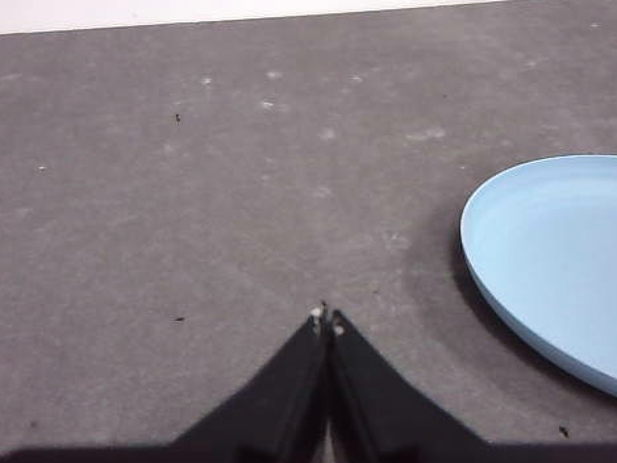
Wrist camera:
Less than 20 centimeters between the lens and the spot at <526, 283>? Nope
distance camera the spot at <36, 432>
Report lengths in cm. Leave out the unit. 25.4
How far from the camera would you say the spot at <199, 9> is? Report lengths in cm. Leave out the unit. 73.6
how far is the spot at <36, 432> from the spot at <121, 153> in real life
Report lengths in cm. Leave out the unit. 24.9
